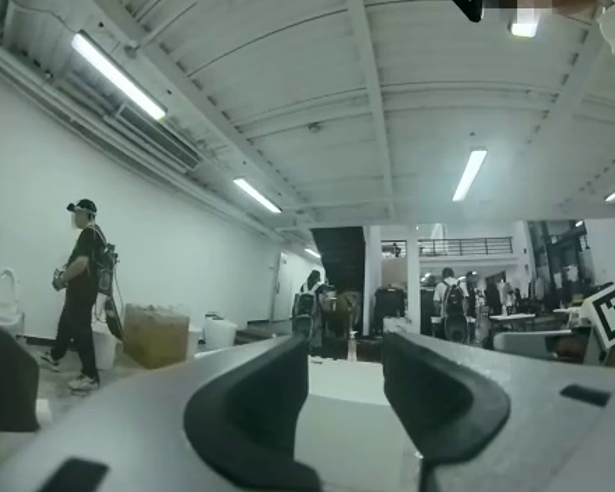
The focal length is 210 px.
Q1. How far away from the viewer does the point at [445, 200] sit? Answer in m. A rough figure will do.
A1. 3.2 m.

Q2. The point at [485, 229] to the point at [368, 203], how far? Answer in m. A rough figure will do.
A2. 3.7 m.

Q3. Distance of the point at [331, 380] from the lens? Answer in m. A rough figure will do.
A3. 1.3 m.

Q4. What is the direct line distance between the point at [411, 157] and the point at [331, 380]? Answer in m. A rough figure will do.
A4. 2.7 m.

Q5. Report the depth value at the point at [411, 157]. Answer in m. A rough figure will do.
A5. 2.4 m.

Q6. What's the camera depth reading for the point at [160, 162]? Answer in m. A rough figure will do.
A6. 2.6 m.

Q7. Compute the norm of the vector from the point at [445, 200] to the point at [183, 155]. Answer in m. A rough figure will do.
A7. 4.3 m.

